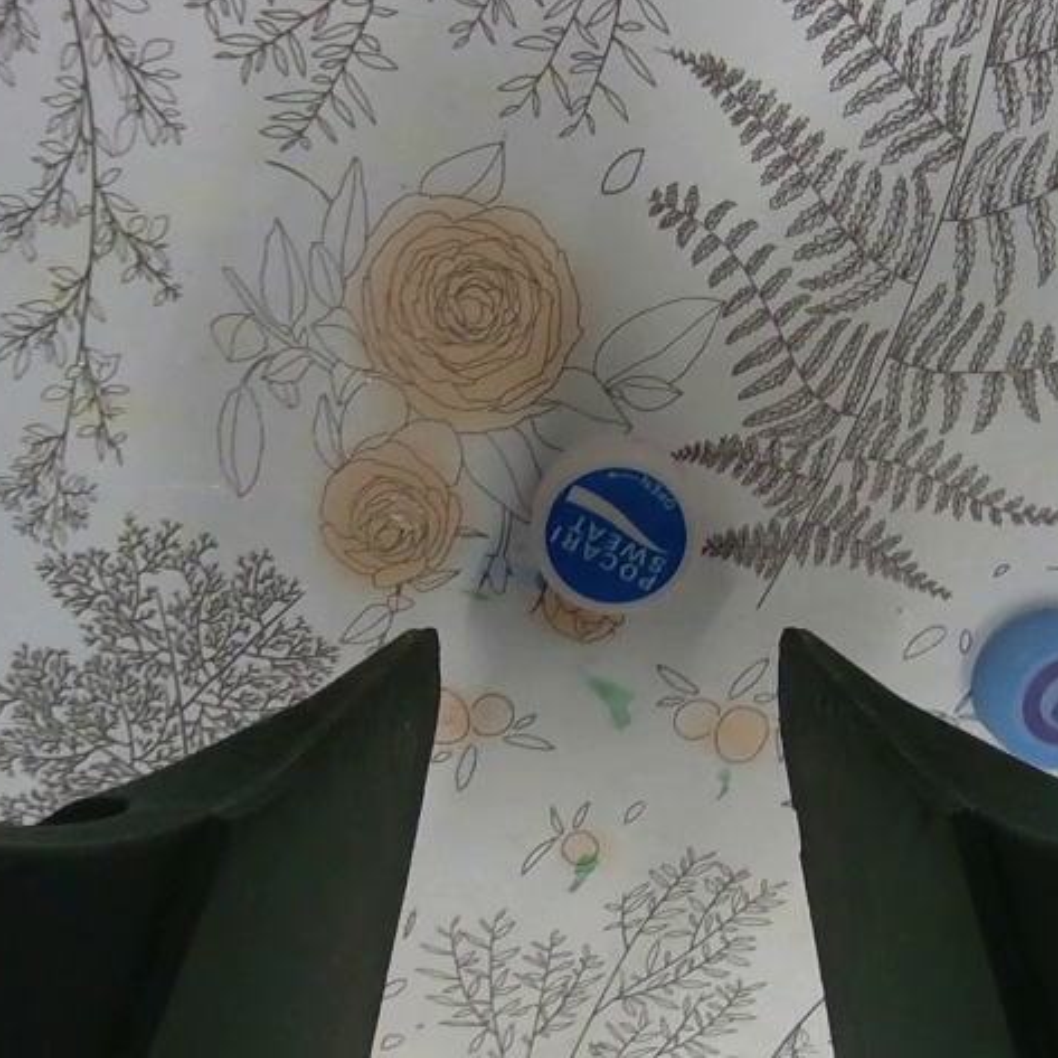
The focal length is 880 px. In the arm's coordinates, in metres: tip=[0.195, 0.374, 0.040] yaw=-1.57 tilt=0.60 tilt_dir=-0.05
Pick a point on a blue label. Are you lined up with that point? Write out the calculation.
Blue label: pixel (616, 537)
Where the gripper would land if it went straight down: (604, 626)
Offset right in the image ≈ 0.002 m
Offset up in the image ≈ 0.017 m
Image right, in the arm's axes = (cos(yaw), sin(yaw)) = (cos(-1.57), sin(-1.57)) = (0.001, -1.000)
Image up, in the arm's axes = (-sin(yaw), cos(yaw)) = (1.000, 0.001)
Move = offset right × image right + offset up × image up = 0.002 × (0.001, -1.000) + 0.017 × (1.000, 0.001) = (0.017, -0.002) m
Target = tip + move = (0.195, 0.374) + (0.017, -0.002) = (0.212, 0.372) m
Distance to move = √(0.017² + (-0.002)²) = 0.017 m
Lined up (within 0.02 m)? 0.017 < 0.02, so yes
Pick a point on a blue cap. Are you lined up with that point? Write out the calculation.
Blue cap: pixel (1056, 678)
Where the gripper would land if it went straight down: (604, 626)
Offset right in the image ≈ 0.087 m
Offset up in the image ≈ -0.013 m
Image right, in the arm's axes = (cos(yaw), sin(yaw)) = (cos(-1.57), sin(-1.57)) = (0.001, -1.000)
Image up, in the arm's axes = (-sin(yaw), cos(yaw)) = (1.000, 0.001)
Move = offset right × image right + offset up × image up = 0.087 × (0.001, -1.000) + (-0.013) × (1.000, 0.001) = (-0.013, -0.087) m
Target = tip + move = (0.195, 0.374) + (-0.013, -0.087) = (0.182, 0.287) m
Distance to move = √((-0.013)² + (-0.087)²) = 0.088 m
Lined up (within 0.02 m)? 0.088 ≥ 0.02, so no
